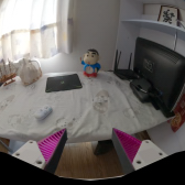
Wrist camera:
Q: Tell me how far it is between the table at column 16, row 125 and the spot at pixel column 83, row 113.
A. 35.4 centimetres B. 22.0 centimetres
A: A
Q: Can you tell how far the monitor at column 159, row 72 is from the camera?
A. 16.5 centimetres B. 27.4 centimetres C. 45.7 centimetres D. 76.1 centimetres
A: C
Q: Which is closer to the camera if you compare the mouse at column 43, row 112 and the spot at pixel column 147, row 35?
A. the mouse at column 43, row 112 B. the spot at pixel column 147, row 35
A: A
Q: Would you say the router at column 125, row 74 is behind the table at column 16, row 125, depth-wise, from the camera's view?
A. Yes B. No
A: A
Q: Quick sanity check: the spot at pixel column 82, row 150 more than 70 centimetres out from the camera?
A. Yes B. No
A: A
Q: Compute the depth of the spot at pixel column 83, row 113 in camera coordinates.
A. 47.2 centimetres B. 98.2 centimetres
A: A
